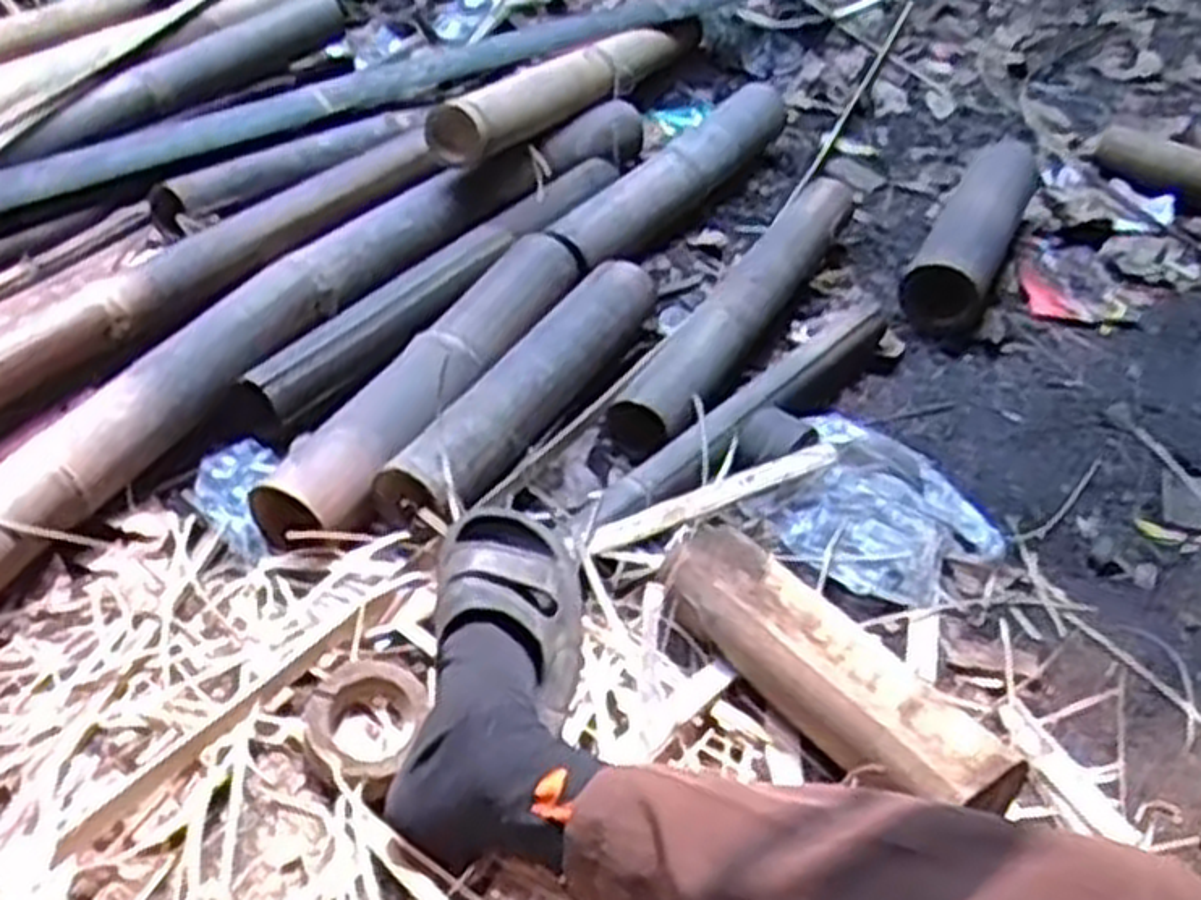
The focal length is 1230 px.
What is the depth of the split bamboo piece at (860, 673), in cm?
89.3
